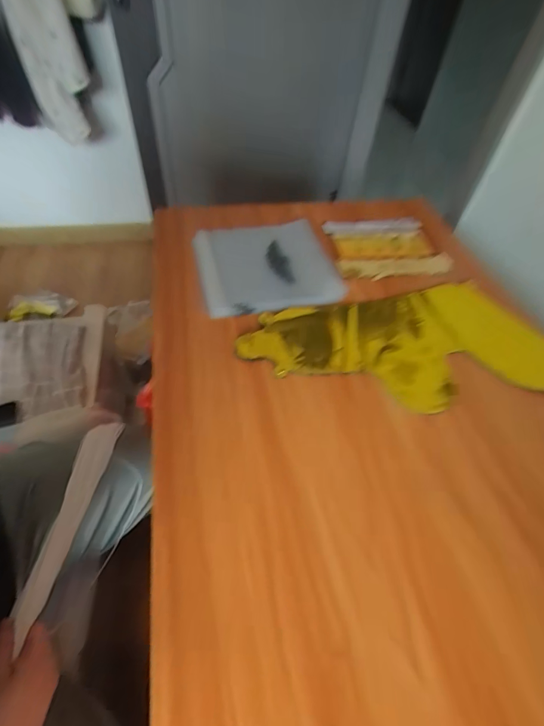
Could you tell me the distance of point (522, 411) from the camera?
41.7 cm

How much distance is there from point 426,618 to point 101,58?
70.90 inches

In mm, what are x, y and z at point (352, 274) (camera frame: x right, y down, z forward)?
(132, -145, 580)

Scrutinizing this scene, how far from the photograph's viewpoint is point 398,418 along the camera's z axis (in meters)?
0.393

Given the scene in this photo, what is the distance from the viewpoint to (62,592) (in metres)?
0.519

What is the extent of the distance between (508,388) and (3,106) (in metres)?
1.637

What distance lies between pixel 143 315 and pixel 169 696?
3.711 ft

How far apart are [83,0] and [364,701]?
1.864 metres

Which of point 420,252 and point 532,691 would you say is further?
point 420,252

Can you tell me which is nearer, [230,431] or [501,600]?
[501,600]

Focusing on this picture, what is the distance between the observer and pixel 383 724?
25.6 centimetres

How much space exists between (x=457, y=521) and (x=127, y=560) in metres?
0.632

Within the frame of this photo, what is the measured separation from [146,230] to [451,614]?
1.727 m

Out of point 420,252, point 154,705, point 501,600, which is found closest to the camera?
point 154,705

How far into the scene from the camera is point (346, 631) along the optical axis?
11.48 inches

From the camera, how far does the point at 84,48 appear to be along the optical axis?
1268mm

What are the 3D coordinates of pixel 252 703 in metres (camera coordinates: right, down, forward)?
(-0.014, 0.251, 0.261)

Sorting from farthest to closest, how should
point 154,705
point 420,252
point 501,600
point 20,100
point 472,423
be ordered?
point 20,100
point 420,252
point 472,423
point 501,600
point 154,705

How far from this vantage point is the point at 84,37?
1.244 meters

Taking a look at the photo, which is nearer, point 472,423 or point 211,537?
point 211,537

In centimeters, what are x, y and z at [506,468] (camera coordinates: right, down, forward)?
(24.6, 11.1, 37.0)

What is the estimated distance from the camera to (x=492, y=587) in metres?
0.312

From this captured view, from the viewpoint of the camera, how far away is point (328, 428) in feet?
1.291
